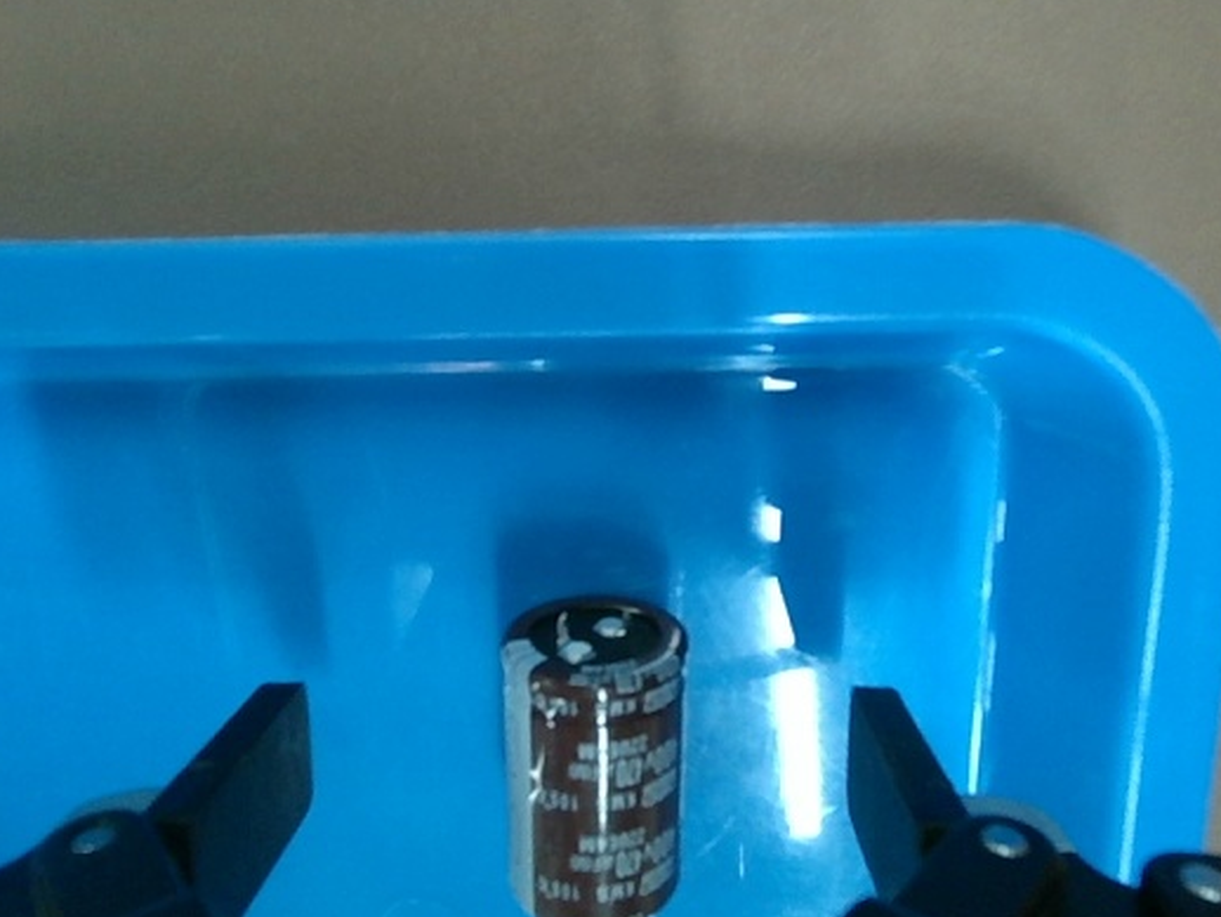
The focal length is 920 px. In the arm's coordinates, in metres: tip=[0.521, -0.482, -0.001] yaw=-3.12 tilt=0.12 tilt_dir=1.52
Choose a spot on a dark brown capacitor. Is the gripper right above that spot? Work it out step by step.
Dark brown capacitor: pixel (597, 760)
Where the gripper would land: (579, 737)
Offset right in the image: about 0.004 m
Offset up in the image: about 0.012 m (measured in the arm's xy plane; from this camera angle, the point appears below the landing spot)
Image right, in the arm's axes = (cos(yaw), sin(yaw)) = (cos(-3.12), sin(-3.12)) = (-1.000, -0.022)
Image up, in the arm's axes = (-sin(yaw), cos(yaw)) = (0.022, -1.000)
Move = offset right * image right + offset up * image up = 0.004 * (-1.000, -0.022) + 0.012 * (0.022, -1.000) = (-0.004, -0.012) m
New position = tip + move = (0.521, -0.482) + (-0.004, -0.012) = (0.517, -0.494) m
Distance to move = sqrt((-0.004)^2 + (-0.012)^2) = 0.013 m
Lined up (within 0.02 m)? 0.013 < 0.02, so yes
